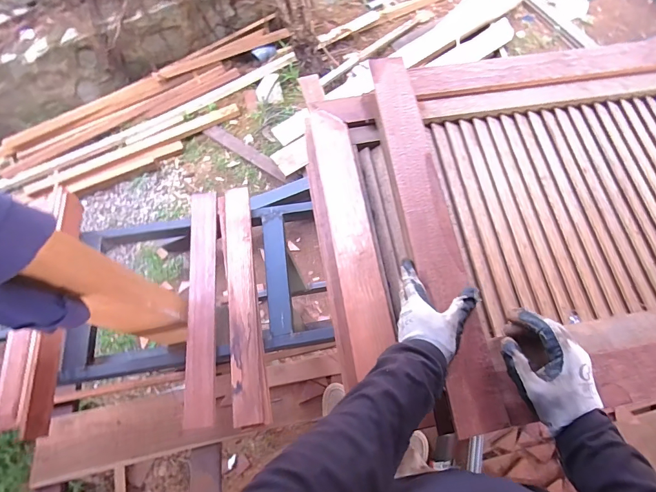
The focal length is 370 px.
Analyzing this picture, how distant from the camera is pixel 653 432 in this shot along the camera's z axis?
1.07 m

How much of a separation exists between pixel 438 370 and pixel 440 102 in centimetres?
46.2

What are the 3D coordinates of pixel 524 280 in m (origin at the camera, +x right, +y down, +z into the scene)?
(0.289, 0.051, 0.513)

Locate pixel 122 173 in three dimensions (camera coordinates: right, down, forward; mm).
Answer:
(-1265, -454, 2483)

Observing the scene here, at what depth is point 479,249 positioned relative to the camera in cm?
53.8

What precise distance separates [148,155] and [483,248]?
8.071ft

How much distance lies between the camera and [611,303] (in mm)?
485

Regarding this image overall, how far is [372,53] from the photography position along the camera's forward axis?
2587 millimetres

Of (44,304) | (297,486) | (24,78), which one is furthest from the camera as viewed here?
(24,78)

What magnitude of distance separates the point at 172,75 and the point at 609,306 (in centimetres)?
275.0

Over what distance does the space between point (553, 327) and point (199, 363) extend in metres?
0.78

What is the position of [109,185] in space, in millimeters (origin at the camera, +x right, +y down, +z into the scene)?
(-1334, -374, 2473)

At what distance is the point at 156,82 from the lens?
2.52 meters

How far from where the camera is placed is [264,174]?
2.40m

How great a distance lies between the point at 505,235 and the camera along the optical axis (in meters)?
0.54

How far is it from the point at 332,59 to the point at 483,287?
243.7 cm

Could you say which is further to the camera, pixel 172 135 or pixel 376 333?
pixel 172 135

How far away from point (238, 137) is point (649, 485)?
255.9 cm

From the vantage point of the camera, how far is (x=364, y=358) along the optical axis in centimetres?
53.2

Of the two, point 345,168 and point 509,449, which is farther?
point 509,449

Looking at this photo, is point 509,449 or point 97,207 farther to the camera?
point 97,207

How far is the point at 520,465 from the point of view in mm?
1063

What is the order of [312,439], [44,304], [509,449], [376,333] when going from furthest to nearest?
[509,449] > [44,304] > [376,333] > [312,439]
